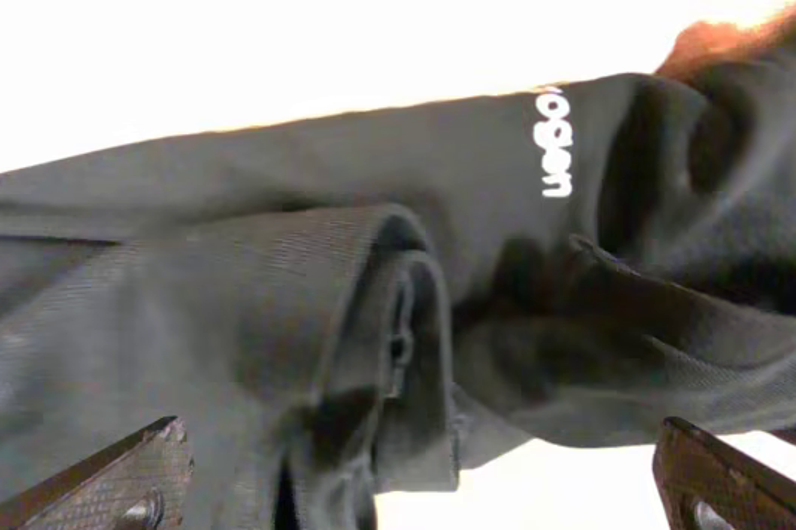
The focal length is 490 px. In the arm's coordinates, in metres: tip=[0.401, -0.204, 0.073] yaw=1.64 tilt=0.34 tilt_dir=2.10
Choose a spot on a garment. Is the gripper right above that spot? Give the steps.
Garment: at (317, 284)
Going straight down, the gripper lands at: (373, 337)
Error right in the image ≈ -0.014 m
Error up in the image ≈ 0.015 m
Image right, in the arm's axes = (cos(yaw), sin(yaw)) = (cos(1.64), sin(1.64)) = (-0.069, 0.998)
Image up, in the arm's axes = (-sin(yaw), cos(yaw)) = (-0.998, -0.069)
Move = error right × image right + error up × image up = -0.014 × (-0.069, 0.998) + 0.015 × (-0.998, -0.069) = (-0.014, -0.015) m
Target = tip + move = (0.401, -0.204) + (-0.014, -0.015) = (0.387, -0.219) m
Length of the move = √((-0.014)² + (-0.015)²) = 0.021 m
Lined up (within 0.02 m)? 0.021 ≥ 0.02, so no
